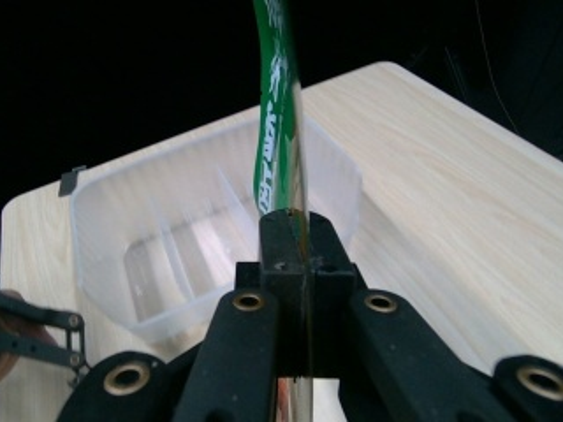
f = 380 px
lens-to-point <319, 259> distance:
3.2 in
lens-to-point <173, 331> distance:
12.9 in
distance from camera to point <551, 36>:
44.9 in
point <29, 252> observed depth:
16.1 in
